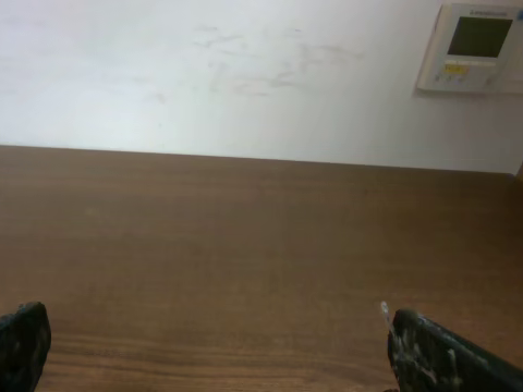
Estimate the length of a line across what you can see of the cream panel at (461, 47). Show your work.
True size ≈ 14.9 cm
Endpoints: (428, 45), (520, 51)
Size in pixels = √((520 − 428)² + (51 − 45)²) = 92 px
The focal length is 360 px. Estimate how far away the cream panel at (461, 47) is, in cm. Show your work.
Distance from the camera = focal length × true size / size in pixels = 360 × 14.9 / 92 = 58.3 cm
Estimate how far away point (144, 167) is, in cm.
57.7
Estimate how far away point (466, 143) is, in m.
0.628
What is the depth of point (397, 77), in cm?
57.3
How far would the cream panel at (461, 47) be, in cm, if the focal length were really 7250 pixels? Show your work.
Distance from the camera = focal length × true size / size in pixels = 7250 × 14.9 / 92 = 1174.2 cm
